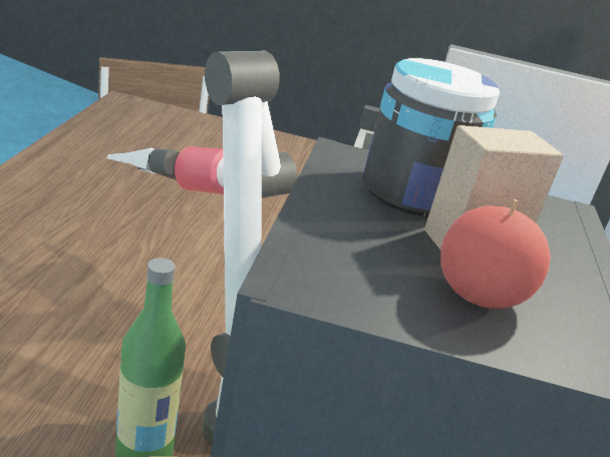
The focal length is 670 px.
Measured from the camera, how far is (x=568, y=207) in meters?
0.603

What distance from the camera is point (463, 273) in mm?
411

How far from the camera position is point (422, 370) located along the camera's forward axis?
0.393 metres

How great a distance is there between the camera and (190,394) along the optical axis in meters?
1.008

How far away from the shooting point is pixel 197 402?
3.270 ft

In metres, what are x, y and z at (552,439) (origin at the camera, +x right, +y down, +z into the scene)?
(0.147, 0.125, 0.398)

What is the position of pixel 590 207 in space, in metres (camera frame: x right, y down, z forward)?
(0.259, -0.019, 0.612)

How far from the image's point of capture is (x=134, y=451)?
0.852 meters

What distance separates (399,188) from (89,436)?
61.5cm

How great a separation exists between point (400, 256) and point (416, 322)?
7.6cm

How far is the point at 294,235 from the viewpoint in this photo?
470 millimetres

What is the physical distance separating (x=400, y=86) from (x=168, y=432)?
56.5cm

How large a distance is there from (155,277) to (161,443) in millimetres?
246

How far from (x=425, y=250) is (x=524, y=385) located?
0.133 m

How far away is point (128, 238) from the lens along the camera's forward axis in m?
1.347

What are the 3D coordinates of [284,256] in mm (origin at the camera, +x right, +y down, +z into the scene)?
(-14, 18, 444)

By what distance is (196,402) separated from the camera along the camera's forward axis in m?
0.996
